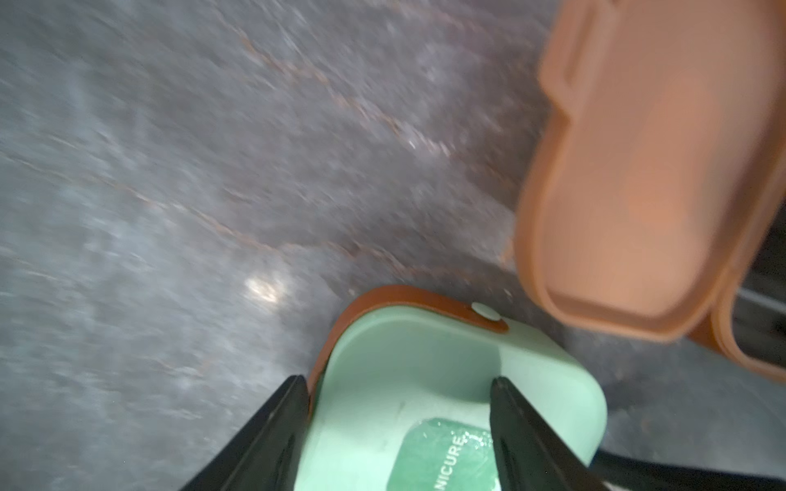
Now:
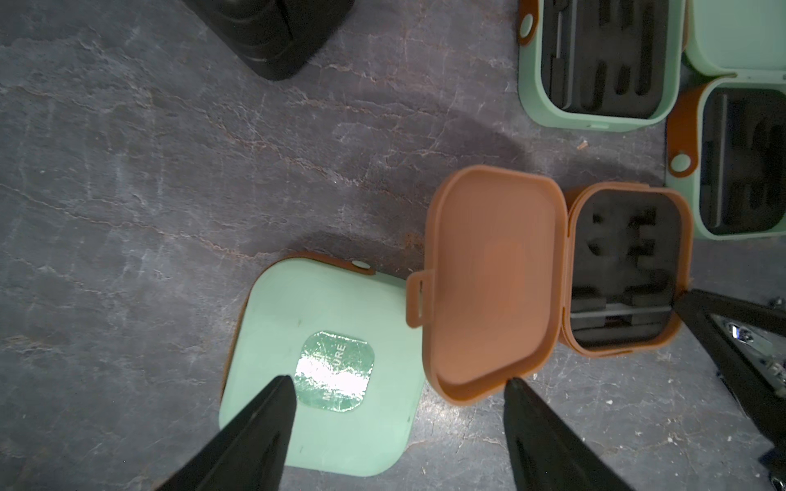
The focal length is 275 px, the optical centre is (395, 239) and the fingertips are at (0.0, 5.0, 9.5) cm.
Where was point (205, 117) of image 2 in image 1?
[213, 12]
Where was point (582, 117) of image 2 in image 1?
out of view
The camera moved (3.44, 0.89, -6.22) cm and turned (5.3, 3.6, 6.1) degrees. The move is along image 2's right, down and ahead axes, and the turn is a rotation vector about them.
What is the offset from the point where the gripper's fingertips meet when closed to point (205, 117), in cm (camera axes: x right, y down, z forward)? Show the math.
Same point in image 1: (213, 12)
Lens distortion: small
With the camera's turn undone = (213, 12) rotated by (-5.3, -3.6, -6.1) degrees = (179, 63)
Parallax in y = 63 - 117 = -54 px
Pixels from centre = 63 - 239 = -176 px
Depth = (focal length × move down - pixels from centre × move ahead) / parallax = (275 × 0.89 - (-176) × (-6.22)) / (-54) = (244.75 - 1094.72) / (-54) = -849.97 / (-54) = 15.7 cm
Right of the camera ≈ -10.9 cm
Down from the camera ≈ -6.5 cm
Offset = (right, down, depth) - fingertips = (-10.9, -6.5, 15.7) - (0.0, 5.0, 9.5) = (-10.9, -11.5, 6.2) cm
Between the fingers? no
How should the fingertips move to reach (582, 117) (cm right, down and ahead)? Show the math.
Same point in image 1: out of view, so can't triangulate
Depth by eye ≈ 17.3 cm
Right of the camera ≈ 11.8 cm
Down from the camera ≈ -7.2 cm
Offset = (right, down, depth) - fingertips = (11.8, -7.2, 17.3) - (0.0, 5.0, 9.5) = (11.8, -12.2, 7.8) cm
Between the fingers? no
